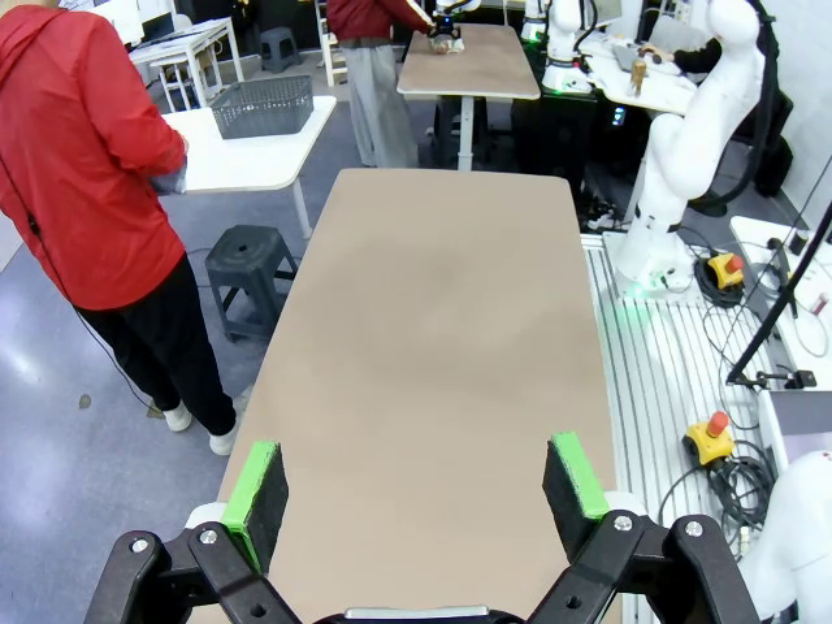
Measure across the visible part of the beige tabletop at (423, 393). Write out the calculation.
Real span ≈ 59.4 cm
Edge pixels: (254, 397), (606, 389)
Span in pixels = sqrt((606 - 254)^2 + (397 - 389)^2) = 352 px
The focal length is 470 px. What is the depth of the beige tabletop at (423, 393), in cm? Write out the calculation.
Distance = focal length * real span / span in pixels = 470 * 59.4 / 352 = 79.3 cm
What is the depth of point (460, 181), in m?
1.141
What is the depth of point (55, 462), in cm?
155.0
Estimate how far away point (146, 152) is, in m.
0.731
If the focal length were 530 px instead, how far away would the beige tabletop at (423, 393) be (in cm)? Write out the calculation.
Distance = focal length * real span / span in pixels = 530 * 59.4 / 352 = 89.4 cm
